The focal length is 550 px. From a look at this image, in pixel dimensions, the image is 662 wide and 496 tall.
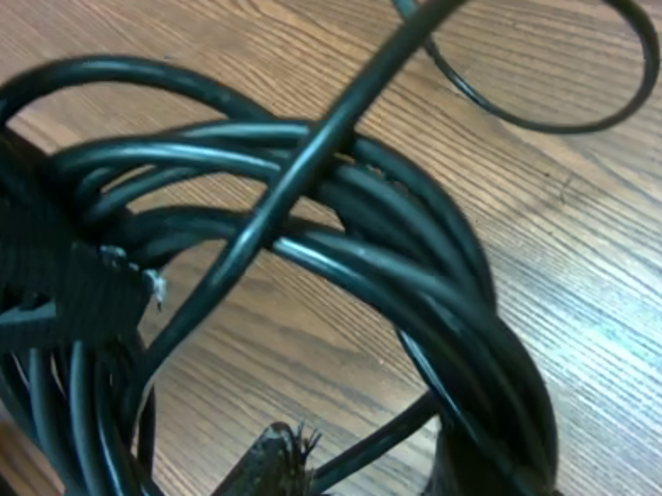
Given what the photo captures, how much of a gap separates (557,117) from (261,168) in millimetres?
265

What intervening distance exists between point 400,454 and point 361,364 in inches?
2.05

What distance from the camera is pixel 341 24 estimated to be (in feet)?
1.223

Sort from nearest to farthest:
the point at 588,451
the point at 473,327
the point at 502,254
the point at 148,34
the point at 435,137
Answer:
the point at 473,327
the point at 588,451
the point at 502,254
the point at 435,137
the point at 148,34

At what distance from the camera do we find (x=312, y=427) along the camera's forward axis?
1.010ft

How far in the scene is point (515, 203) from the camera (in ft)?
0.983

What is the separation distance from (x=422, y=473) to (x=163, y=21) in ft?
1.216

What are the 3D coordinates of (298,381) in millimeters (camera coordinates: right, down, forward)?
(-18, 77, 318)

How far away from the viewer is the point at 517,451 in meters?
0.091

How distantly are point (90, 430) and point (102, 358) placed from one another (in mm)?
16

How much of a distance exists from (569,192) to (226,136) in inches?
9.86

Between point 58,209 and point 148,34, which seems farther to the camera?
point 148,34

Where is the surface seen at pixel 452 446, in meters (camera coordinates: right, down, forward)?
(0.019, 0.030, 0.082)

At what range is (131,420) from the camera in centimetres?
12.0

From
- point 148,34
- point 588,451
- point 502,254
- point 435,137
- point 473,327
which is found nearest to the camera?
point 473,327

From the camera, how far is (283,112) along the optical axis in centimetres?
37.0

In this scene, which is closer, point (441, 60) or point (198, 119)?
point (441, 60)

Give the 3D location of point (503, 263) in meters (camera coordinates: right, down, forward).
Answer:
(0.095, 0.008, 0.294)

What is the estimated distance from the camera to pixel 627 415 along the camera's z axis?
0.833 ft

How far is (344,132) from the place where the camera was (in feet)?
0.266

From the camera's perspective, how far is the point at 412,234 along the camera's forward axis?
8.9cm

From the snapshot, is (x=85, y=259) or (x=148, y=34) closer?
(x=85, y=259)

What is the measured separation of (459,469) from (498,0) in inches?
13.09
